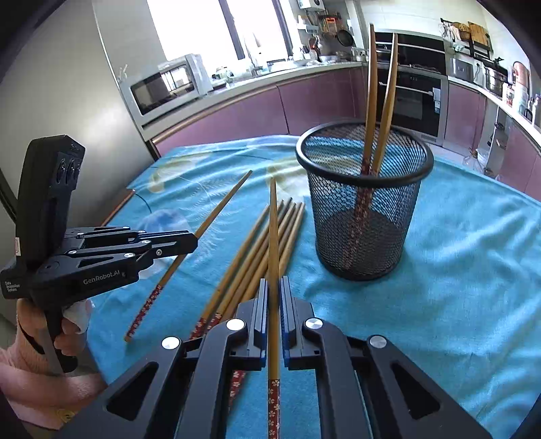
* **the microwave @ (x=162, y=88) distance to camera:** 66.0 cm
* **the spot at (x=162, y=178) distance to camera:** 38.8 cm
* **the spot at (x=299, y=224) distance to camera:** 20.9 cm
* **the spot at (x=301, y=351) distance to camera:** 6.8 cm
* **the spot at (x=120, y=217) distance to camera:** 33.3 cm
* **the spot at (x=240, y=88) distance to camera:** 77.4 cm
